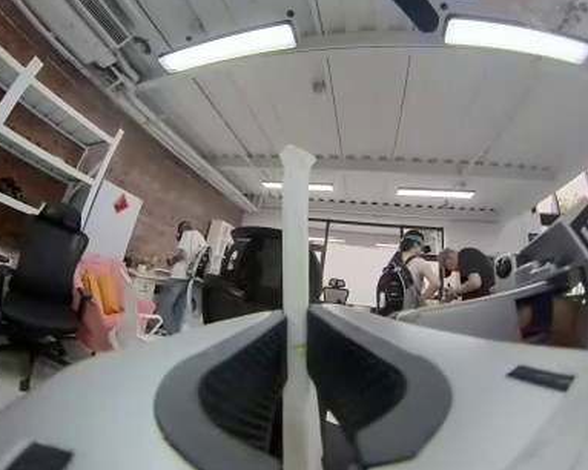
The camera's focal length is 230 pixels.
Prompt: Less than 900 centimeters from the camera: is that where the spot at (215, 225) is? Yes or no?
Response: Yes.

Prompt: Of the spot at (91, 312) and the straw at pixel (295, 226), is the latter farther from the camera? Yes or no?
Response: No.

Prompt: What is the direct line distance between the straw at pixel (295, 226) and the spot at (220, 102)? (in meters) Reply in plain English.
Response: The straw at pixel (295, 226) and the spot at (220, 102) sit about 2.423 meters from each other.

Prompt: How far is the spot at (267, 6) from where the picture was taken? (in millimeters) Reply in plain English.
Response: From the viewpoint of this photo, the spot at (267, 6) is 1075 millimeters away.

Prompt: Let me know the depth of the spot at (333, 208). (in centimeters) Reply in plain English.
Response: From where the picture was taken, the spot at (333, 208) is about 406.8 centimeters away.

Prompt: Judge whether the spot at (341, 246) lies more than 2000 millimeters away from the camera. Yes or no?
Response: Yes.

